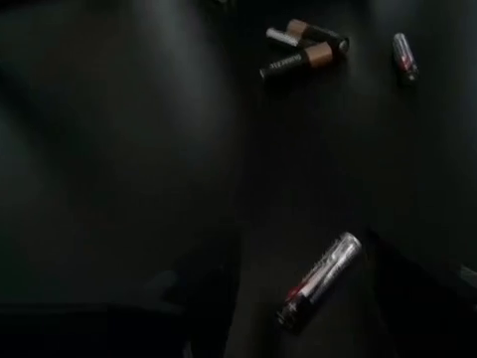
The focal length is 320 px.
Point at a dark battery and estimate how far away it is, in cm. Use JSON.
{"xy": [304, 296], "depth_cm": 12.9}
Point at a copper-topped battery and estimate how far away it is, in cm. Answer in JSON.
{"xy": [300, 29], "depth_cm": 23.3}
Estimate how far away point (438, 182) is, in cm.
15.3
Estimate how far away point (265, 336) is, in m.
0.12
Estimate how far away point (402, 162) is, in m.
0.16
